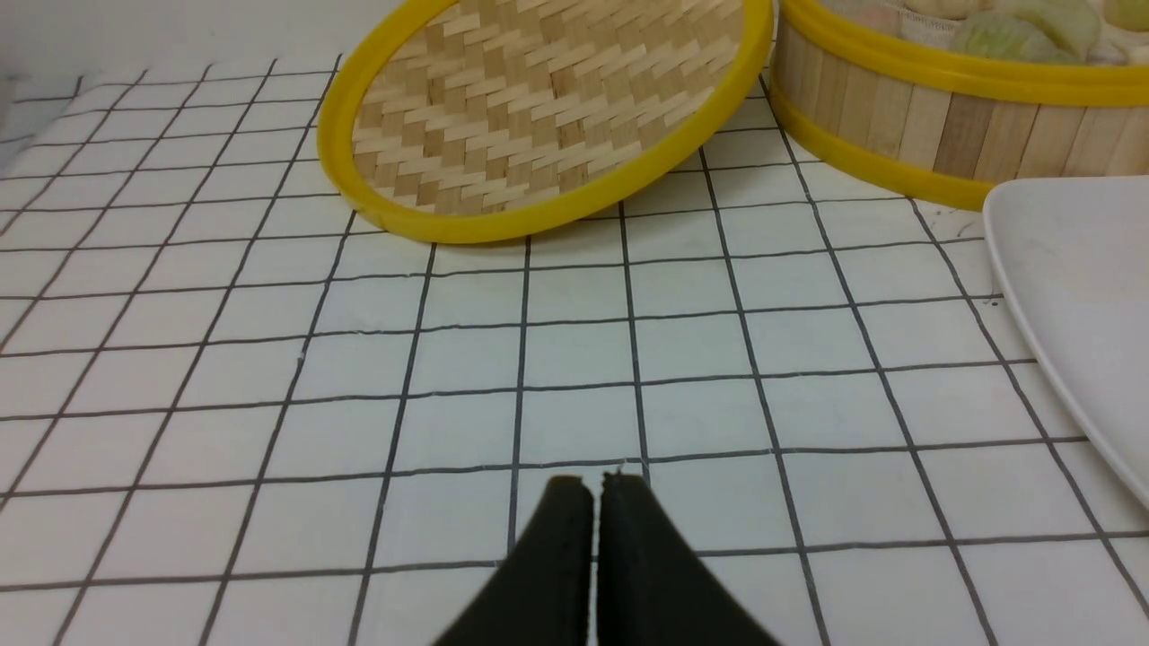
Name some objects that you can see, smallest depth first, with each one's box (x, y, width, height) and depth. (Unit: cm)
- white cutting board: [983, 177, 166, 329], 35.0 cm
- round woven basket: [769, 0, 380, 210], 37.8 cm
- green vegetable: [950, 12, 127, 53], 42.0 cm
- yellow woven basket lid: [318, 0, 455, 243], 47.2 cm

